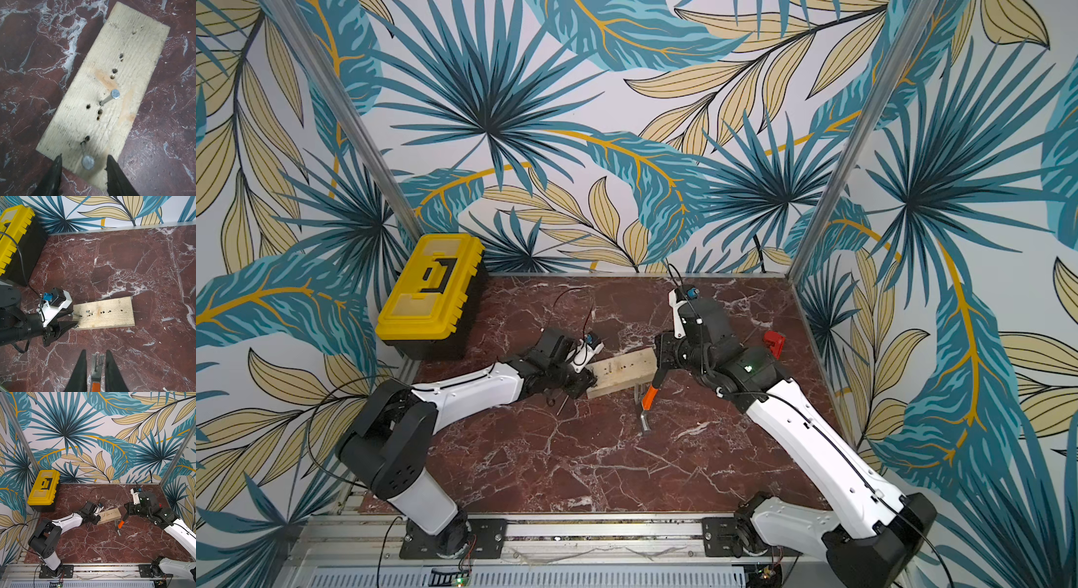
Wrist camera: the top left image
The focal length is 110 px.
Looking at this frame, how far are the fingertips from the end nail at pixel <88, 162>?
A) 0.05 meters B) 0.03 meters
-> B
